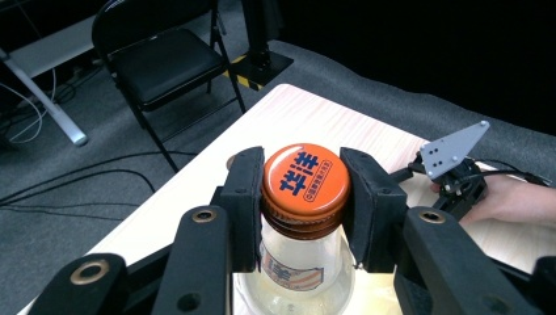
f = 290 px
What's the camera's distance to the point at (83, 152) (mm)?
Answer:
1464 mm
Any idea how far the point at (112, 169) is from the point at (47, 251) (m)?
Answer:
0.415 m
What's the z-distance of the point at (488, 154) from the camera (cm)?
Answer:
117.2 cm
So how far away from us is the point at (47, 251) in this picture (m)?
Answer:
1.148 m
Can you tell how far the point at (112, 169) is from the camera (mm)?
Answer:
1378 mm
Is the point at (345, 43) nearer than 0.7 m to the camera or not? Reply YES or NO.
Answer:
NO
